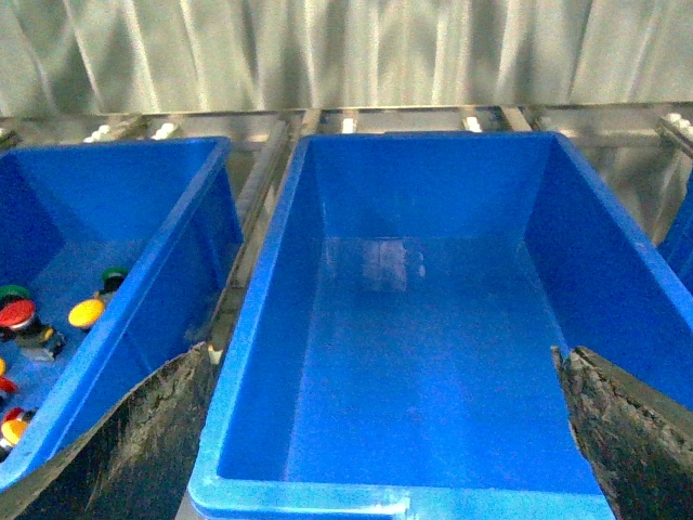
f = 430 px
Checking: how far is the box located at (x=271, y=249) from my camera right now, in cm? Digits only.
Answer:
42.4
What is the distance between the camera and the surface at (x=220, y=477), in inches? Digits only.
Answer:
9.6
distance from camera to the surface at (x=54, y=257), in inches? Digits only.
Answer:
28.6
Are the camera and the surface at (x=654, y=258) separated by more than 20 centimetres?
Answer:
Yes
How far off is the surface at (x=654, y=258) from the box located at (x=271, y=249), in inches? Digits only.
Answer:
13.9
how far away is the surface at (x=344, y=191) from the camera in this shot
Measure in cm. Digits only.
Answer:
67.9
